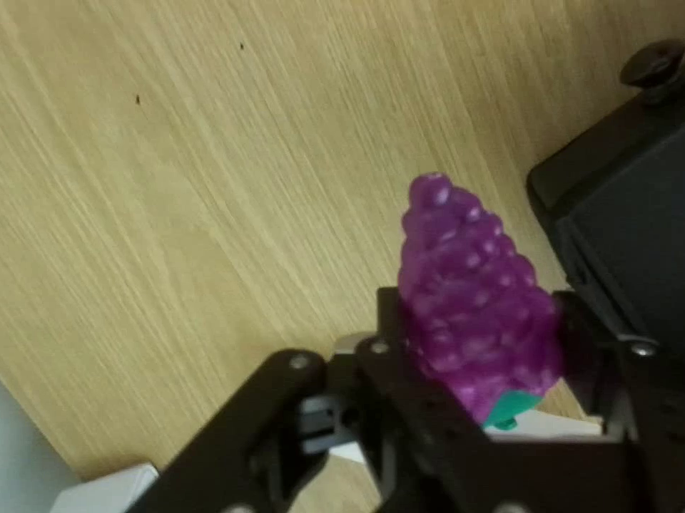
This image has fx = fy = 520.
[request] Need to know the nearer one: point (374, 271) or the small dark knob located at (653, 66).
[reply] The small dark knob located at (653, 66)
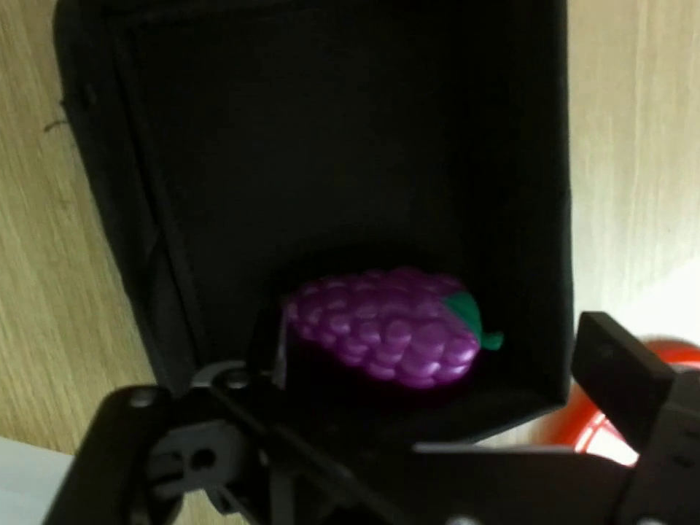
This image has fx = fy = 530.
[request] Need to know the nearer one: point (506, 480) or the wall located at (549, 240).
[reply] Point (506, 480)
